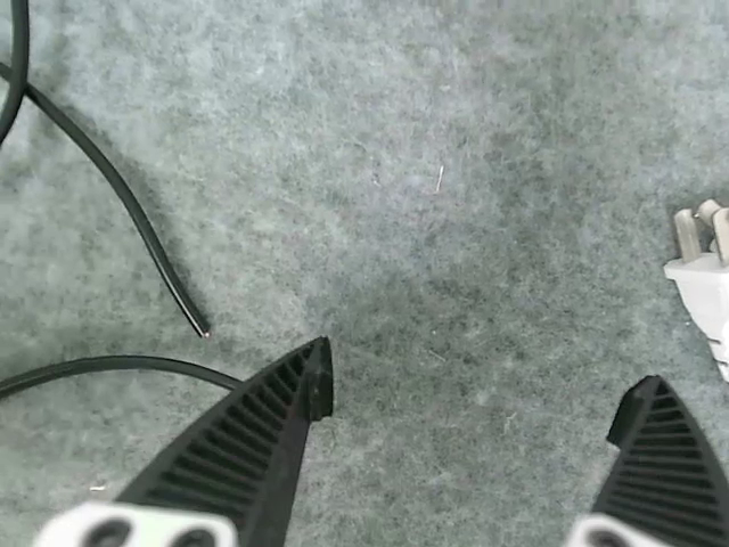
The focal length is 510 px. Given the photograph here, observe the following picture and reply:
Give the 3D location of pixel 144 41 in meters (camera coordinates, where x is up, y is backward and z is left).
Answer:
(0.064, -0.142, 0.064)

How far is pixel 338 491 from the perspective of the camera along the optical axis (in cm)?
14.4

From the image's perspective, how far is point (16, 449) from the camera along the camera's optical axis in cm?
13.5

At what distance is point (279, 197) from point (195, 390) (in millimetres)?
58

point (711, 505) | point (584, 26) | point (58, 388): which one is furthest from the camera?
point (584, 26)

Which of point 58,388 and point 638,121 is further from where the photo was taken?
point 638,121

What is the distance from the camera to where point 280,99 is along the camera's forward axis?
0.146 meters

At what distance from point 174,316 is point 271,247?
0.105ft

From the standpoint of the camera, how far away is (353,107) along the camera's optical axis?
0.148 metres

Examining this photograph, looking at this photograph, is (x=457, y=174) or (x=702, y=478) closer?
(x=702, y=478)

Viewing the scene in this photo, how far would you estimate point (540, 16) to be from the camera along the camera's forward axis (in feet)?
0.509

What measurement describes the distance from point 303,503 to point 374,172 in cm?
9.5

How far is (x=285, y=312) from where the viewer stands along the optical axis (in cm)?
14.4

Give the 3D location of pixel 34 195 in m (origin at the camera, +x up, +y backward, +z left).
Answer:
(0.021, -0.137, 0.091)

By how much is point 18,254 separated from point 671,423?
6.29 inches

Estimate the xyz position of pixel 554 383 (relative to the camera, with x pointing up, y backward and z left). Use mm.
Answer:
(-32, -152, -53)

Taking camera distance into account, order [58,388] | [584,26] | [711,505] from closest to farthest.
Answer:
[711,505], [58,388], [584,26]

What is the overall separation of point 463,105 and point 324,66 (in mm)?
42

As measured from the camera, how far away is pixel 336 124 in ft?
0.483

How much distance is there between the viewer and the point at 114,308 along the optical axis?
0.456 feet

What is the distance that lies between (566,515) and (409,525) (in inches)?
1.84

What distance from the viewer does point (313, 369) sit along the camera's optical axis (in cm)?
11.4

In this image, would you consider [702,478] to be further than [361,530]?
No
